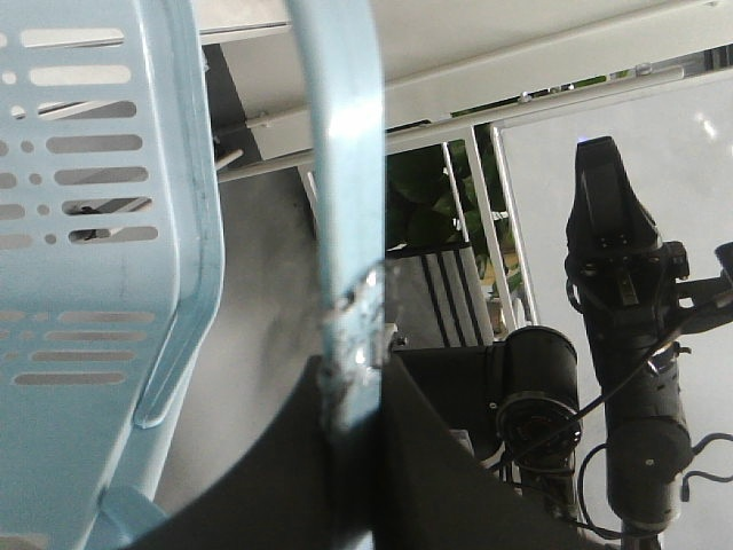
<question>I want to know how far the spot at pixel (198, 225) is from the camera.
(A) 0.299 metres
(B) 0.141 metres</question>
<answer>A</answer>
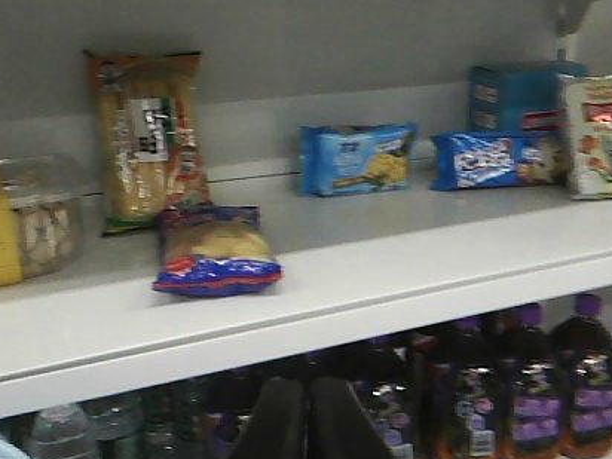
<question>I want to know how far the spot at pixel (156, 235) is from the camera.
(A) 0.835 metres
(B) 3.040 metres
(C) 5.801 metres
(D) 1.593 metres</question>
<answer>A</answer>
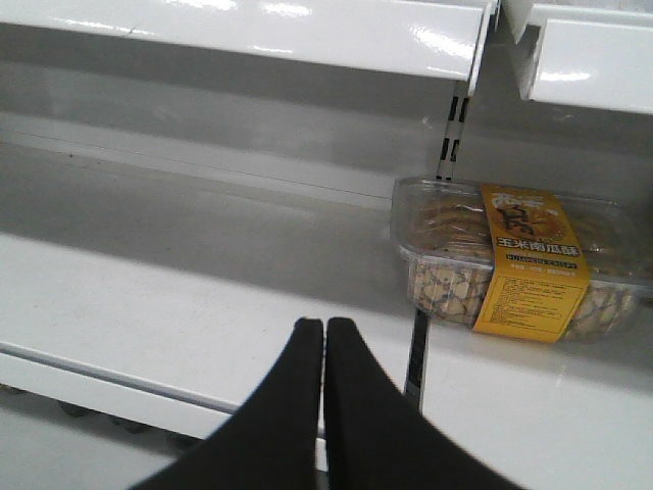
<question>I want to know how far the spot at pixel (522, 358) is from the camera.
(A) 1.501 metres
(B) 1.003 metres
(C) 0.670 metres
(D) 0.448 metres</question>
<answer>D</answer>
